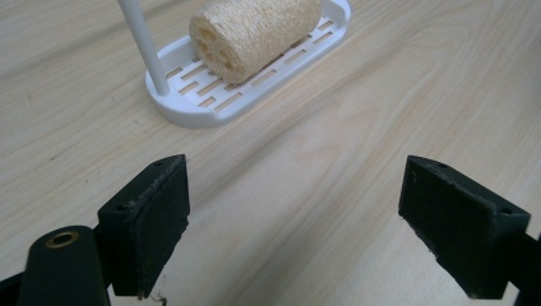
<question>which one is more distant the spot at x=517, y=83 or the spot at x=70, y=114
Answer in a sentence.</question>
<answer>The spot at x=517, y=83 is the farther one.</answer>
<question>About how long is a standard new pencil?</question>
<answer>A standard new pencil is about 19 centimetres long.</answer>
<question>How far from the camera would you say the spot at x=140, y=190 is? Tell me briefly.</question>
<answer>Approximately 7.0 centimetres.</answer>
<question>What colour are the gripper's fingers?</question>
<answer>Black</answer>
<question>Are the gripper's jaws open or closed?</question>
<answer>The gripper's jaws are open, with a wide gap between them.</answer>
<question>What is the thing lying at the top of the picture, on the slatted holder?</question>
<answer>A loofah sponge</answer>
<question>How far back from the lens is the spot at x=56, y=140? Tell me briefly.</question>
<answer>Looks like 16.2 centimetres.</answer>
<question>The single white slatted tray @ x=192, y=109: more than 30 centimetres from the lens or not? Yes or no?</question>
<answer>no</answer>
